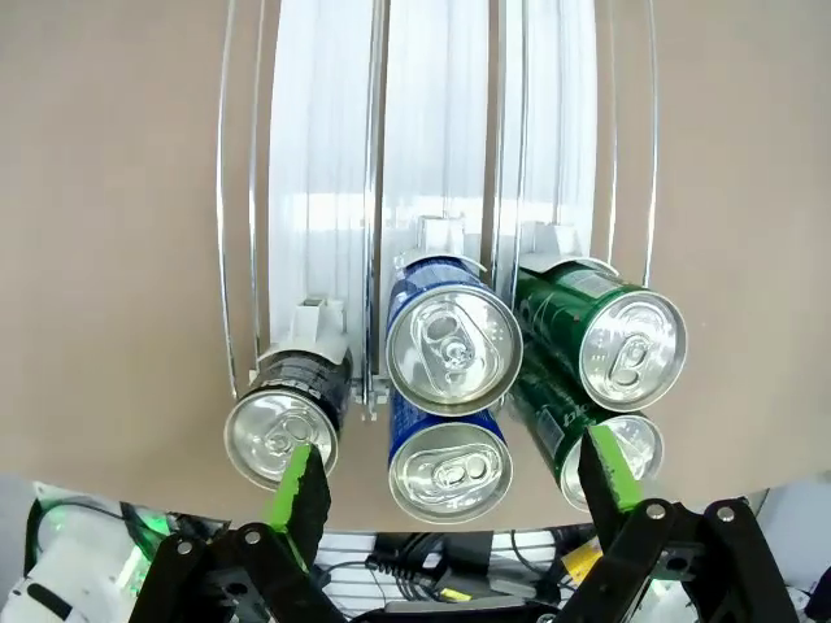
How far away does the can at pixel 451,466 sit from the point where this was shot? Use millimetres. 182
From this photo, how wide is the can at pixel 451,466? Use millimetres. 50
